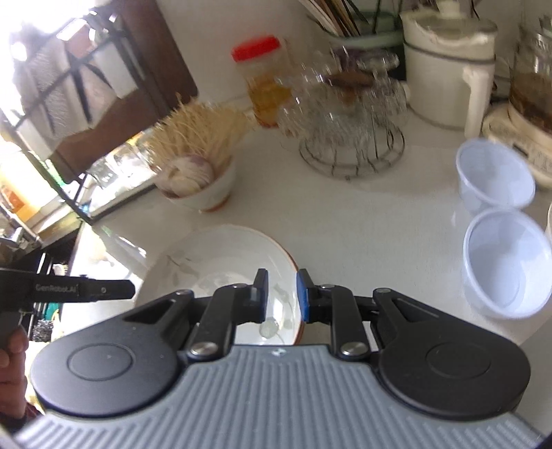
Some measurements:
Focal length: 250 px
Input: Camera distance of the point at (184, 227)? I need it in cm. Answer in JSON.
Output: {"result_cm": 36.9}
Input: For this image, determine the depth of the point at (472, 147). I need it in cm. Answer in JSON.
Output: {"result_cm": 25.8}
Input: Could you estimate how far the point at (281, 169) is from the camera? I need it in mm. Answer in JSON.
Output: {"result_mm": 391}
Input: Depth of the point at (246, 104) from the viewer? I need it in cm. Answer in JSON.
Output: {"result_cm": 54.0}
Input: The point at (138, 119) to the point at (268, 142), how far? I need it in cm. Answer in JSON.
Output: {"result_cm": 26.3}
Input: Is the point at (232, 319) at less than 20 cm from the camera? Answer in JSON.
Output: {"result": true}
